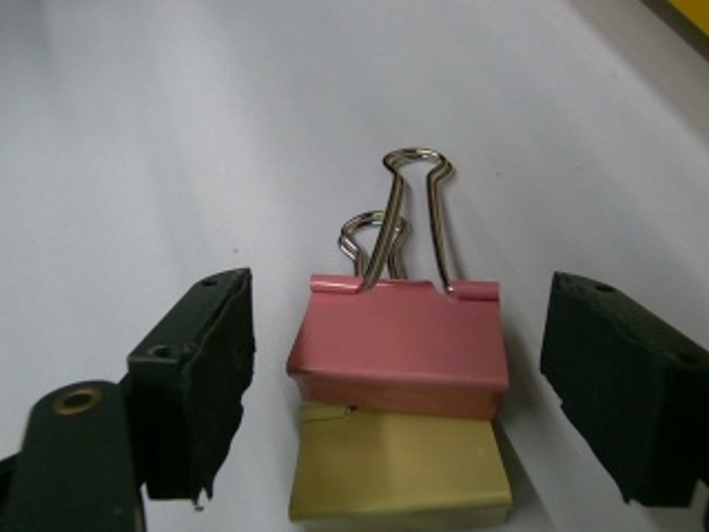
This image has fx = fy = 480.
Operator: What's the distance from my viewpoint to the pink binder clip near (397, 344) in centimeters? Return JSON.
Robot: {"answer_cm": 9.5}
Operator: Is the point at (424, 89) nearer to the camera than the point at (98, 389), or the other way round? Return JSON.
Robot: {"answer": "point at (98, 389)"}
Operator: Taking the point at (12, 304) as the closer one, how much farther is the point at (140, 91) in centimeters? Return JSON.
Robot: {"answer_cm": 3.1}
Operator: Distance of the point at (313, 364) from the lens in centimeters? Return JSON.
Robot: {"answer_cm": 9.3}
Operator: Distance between the point at (32, 238) and the point at (581, 249) please
Measure in centimeters. Return JSON.
Robot: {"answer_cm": 16.5}
